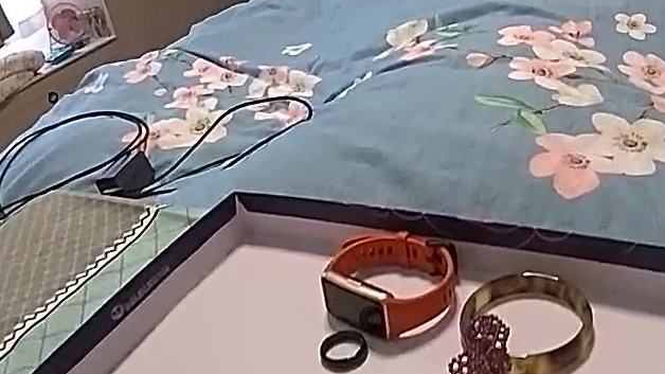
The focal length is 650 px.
Edge to edge, how wide is the orange watch at x=354, y=301 (millimeters)?
About 64 millimeters
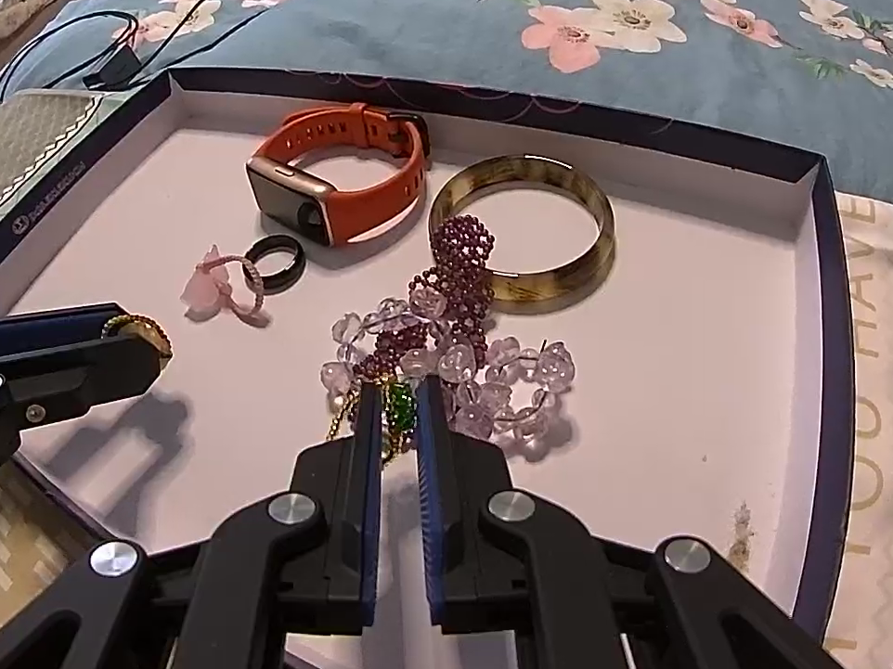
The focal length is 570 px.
Edge to edge, how wide is the orange smartwatch at x=294, y=197 (millimeters)?
About 66 millimeters
